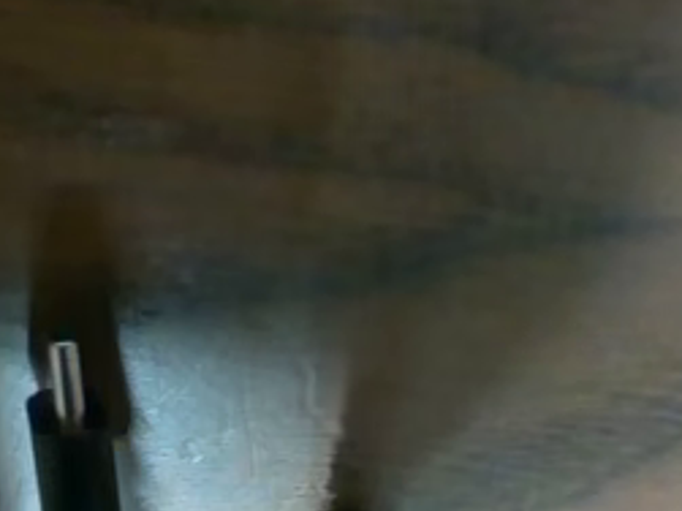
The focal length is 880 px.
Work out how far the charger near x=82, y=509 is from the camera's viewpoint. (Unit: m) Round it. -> 0.07m
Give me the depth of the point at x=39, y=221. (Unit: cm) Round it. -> 7cm
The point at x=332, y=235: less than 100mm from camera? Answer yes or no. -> yes
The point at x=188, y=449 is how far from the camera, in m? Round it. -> 0.09m
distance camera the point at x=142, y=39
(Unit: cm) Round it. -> 6cm
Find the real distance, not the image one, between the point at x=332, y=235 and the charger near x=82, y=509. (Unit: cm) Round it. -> 3cm
